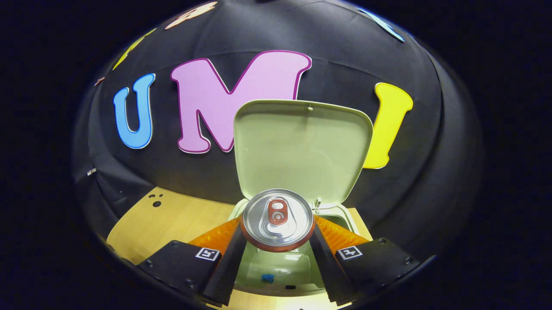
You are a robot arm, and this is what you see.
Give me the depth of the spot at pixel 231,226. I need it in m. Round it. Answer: The depth is 0.11 m.
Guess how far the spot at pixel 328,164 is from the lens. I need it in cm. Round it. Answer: Roughly 19 cm.
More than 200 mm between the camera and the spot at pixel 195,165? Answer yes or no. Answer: yes
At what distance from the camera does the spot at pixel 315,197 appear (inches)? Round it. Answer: Close to 8 in.
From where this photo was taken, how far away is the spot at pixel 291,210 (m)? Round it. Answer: Its depth is about 0.09 m.
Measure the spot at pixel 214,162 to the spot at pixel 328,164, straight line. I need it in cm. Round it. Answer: That's roughly 31 cm.
